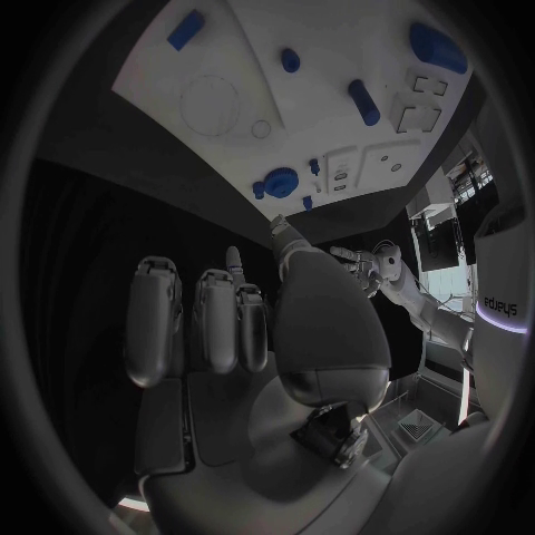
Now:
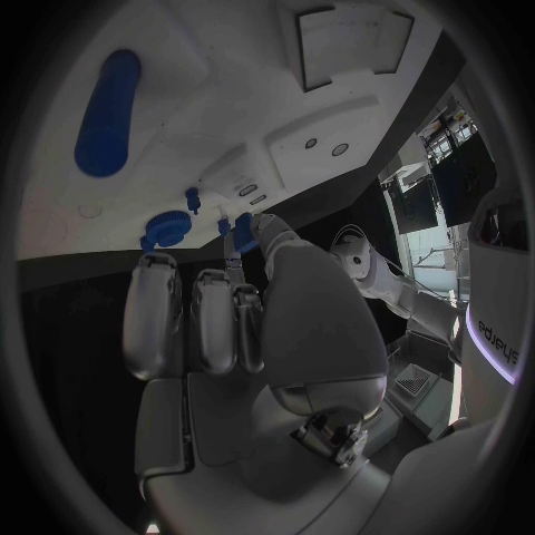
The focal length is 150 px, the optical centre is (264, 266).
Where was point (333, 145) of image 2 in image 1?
[394, 163]
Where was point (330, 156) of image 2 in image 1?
[390, 170]
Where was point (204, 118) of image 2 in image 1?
[351, 123]
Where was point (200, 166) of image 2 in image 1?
[331, 147]
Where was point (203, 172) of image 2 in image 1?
[329, 151]
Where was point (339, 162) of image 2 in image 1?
[392, 177]
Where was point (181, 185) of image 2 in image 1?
[314, 153]
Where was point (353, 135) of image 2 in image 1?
[405, 160]
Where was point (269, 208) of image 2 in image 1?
[337, 202]
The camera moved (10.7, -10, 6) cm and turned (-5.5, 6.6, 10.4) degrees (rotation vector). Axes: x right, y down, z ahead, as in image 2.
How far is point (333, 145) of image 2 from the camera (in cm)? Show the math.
In image 1: (394, 163)
Lens distortion: too large to triangulate
Estimated depth ~ 13.9 cm
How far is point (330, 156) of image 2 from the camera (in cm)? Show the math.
In image 1: (390, 170)
Lens distortion: too large to triangulate
Estimated depth ~ 16.1 cm
